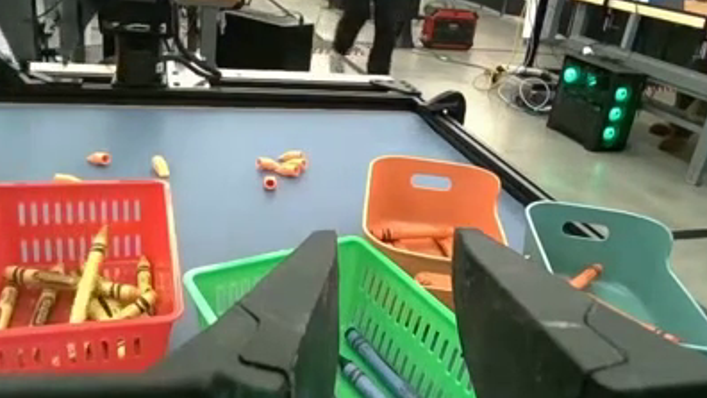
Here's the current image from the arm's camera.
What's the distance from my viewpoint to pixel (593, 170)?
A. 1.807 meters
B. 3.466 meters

B

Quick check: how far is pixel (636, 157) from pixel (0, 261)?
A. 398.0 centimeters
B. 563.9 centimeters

A

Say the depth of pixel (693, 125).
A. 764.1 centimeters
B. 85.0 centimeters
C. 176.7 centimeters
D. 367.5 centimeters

D

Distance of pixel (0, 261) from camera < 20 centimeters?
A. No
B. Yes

A

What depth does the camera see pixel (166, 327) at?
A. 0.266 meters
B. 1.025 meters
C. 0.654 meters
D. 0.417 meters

A

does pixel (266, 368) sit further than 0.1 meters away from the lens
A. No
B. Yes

A

